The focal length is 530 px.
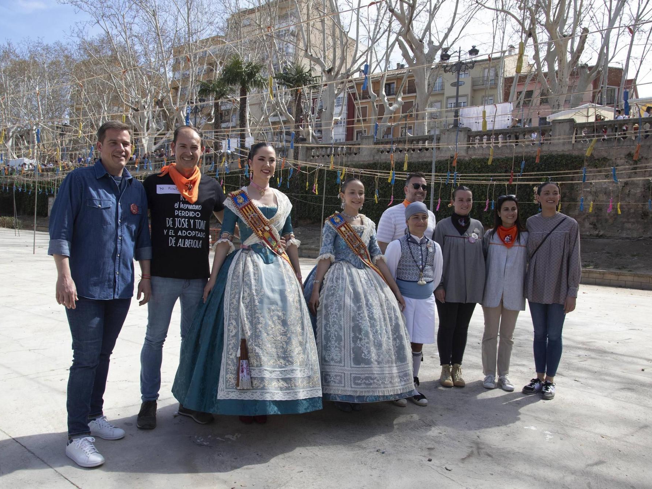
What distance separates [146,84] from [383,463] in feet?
72.0

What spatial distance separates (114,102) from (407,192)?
101 ft

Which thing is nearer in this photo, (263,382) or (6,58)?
(263,382)

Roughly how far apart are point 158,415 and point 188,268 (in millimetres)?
938

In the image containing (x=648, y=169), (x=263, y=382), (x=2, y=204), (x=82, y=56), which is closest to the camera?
(x=263, y=382)

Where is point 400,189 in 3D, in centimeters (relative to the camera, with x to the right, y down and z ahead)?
(297, -219, 2091)

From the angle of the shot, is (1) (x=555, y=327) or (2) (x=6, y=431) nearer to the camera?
(2) (x=6, y=431)

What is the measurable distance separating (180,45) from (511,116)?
13610 millimetres

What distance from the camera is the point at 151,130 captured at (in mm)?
24176

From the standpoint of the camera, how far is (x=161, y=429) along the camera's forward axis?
9.78 feet

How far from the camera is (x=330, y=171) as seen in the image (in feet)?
76.7

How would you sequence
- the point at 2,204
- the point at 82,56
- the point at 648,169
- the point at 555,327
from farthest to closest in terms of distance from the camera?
the point at 2,204 > the point at 82,56 > the point at 648,169 > the point at 555,327

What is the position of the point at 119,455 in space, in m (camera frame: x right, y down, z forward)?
(-1.03, 1.05, 2.64)

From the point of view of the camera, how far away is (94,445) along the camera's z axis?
2677 mm

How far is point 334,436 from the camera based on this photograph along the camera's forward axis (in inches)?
117

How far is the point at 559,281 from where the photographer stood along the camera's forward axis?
3870 mm

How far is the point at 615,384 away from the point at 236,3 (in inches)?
916

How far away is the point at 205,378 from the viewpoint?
2.94m

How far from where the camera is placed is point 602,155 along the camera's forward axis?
17.0 meters

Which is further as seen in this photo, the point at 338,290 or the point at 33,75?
the point at 33,75

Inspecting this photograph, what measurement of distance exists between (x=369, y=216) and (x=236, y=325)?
19471 millimetres

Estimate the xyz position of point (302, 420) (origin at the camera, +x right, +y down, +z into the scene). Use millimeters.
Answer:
(-144, 1067, 3190)

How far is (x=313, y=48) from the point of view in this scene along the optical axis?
33.1 m
